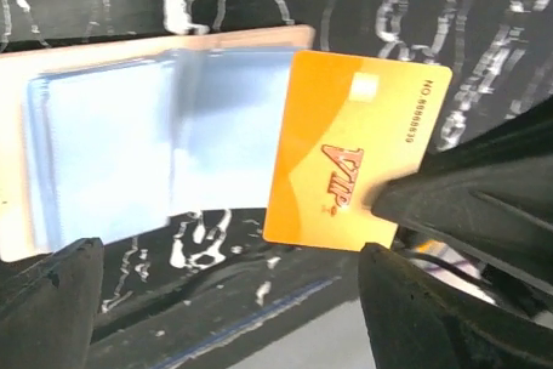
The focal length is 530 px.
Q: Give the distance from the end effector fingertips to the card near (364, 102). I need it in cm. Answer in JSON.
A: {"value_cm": 7.5}
